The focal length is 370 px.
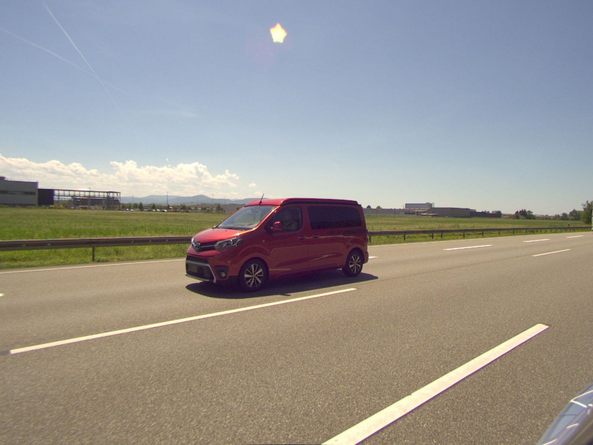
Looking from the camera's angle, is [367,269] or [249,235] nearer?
[249,235]

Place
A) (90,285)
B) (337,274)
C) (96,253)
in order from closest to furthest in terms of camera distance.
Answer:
(90,285) → (337,274) → (96,253)

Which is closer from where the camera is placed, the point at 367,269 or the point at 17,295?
the point at 17,295

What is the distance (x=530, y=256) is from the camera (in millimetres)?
14846

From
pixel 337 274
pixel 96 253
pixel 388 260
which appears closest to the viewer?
pixel 337 274

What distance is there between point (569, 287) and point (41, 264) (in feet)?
47.0

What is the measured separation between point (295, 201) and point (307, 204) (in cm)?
39

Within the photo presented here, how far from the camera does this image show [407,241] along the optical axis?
79.6 ft

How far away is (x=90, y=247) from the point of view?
584 inches

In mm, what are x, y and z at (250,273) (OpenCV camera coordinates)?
(-943, 1012, 7527)

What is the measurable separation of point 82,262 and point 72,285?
4.82 meters

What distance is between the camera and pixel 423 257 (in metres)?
14.0

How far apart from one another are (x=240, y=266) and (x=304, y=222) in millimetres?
2139

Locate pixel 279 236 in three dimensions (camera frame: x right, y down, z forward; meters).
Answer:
(-0.38, 0.30, 7.94)

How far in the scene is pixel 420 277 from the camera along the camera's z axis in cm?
926

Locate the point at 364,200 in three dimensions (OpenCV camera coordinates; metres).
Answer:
(1.91, -0.60, 10.38)

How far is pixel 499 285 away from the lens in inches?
327

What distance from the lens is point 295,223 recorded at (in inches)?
321

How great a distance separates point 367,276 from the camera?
951 centimetres

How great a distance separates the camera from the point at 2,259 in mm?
12414

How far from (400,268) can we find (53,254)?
40.9 feet

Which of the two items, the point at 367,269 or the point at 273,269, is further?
the point at 367,269

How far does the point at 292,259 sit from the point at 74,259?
886cm
